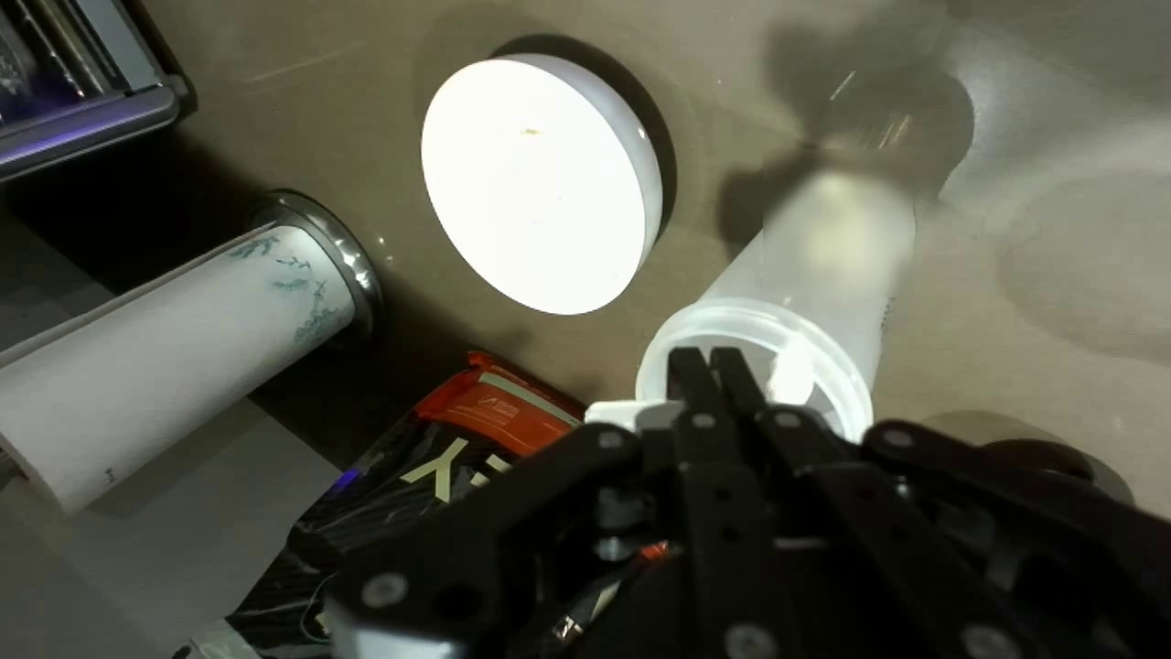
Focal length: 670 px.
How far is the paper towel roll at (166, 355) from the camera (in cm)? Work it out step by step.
Actual size ≈ 12.0 cm
Endpoints: (125, 295), (210, 417)
Apparent size = √((210 − 125)² + (417 − 295)²) = 149 px
Distance = focal length × actual size ÷ apparent size = 670 × 12.0 ÷ 149 = 54.0 cm
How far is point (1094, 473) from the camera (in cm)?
38.8
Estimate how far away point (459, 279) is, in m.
0.598
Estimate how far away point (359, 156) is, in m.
0.578
